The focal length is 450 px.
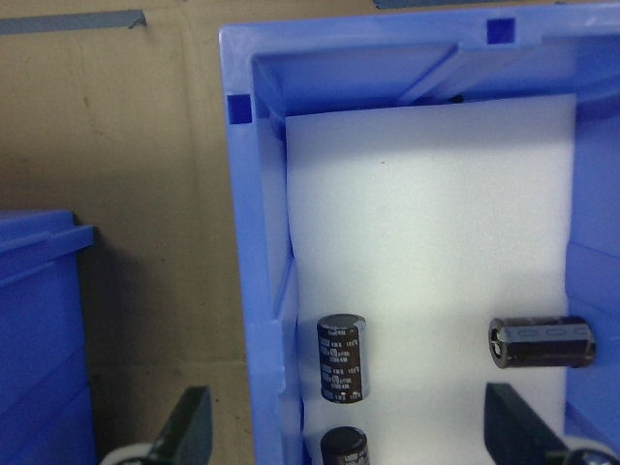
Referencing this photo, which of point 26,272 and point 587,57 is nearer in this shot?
point 587,57

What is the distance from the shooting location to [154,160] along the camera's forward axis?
29.2 centimetres

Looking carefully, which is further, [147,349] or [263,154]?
[147,349]

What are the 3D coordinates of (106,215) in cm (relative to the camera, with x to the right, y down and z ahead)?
(-13.8, -1.1, 29.8)

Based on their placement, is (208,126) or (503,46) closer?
(503,46)

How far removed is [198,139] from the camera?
0.949 ft

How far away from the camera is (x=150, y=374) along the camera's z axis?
315 millimetres

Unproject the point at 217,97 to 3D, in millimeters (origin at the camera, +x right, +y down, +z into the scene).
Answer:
(-61, -86, 285)

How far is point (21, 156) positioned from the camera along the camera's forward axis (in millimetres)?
293

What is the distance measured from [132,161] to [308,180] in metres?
0.12

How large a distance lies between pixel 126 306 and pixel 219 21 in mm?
197

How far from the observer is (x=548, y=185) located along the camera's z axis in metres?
0.26

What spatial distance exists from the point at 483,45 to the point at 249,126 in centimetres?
8.6

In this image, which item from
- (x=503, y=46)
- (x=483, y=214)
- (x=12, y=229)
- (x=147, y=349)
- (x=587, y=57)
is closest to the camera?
(x=503, y=46)

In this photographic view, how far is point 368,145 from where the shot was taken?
0.838ft

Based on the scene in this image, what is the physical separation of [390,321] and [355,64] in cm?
16.0

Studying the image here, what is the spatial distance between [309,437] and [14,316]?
0.606 feet

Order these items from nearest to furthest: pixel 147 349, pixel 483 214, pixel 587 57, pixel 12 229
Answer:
pixel 587 57
pixel 12 229
pixel 483 214
pixel 147 349

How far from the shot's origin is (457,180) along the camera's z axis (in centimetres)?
25.8

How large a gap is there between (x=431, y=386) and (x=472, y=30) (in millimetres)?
212

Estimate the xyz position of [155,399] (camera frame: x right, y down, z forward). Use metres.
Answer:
(-0.112, 0.119, 0.318)

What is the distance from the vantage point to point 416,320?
0.899 ft

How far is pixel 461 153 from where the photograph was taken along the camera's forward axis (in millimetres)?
255
